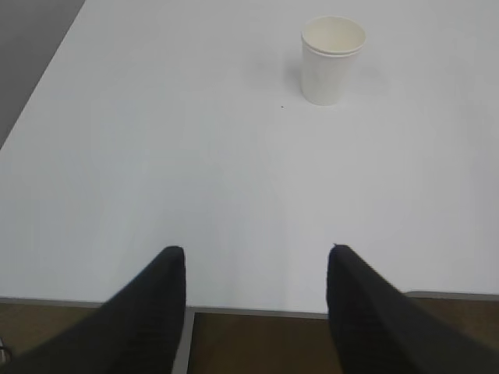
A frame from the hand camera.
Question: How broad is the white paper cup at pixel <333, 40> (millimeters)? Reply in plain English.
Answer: The true width of the white paper cup at pixel <333, 40> is 60 mm.

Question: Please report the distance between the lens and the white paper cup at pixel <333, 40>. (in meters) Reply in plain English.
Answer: The z-distance from the camera to the white paper cup at pixel <333, 40> is 0.480 m.

